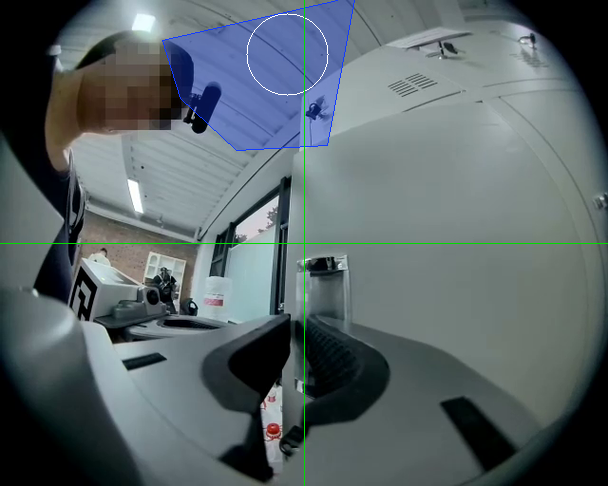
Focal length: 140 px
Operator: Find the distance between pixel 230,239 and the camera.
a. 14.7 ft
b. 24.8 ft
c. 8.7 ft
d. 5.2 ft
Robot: c.
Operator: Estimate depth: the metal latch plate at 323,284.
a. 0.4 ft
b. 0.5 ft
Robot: a.
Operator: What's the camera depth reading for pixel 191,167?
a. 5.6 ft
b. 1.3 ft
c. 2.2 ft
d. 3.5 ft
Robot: a.
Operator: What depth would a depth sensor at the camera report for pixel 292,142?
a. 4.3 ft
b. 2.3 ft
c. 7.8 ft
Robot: a.
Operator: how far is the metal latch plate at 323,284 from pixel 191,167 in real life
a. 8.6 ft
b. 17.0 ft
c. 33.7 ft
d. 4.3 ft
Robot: a.
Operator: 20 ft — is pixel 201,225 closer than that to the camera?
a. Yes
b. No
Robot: a.
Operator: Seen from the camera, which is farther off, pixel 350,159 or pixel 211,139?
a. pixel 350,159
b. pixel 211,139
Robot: b.
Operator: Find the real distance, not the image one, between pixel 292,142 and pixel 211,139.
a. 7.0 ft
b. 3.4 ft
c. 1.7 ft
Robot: b.
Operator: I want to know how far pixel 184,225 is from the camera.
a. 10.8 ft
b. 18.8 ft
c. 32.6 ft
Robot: a.
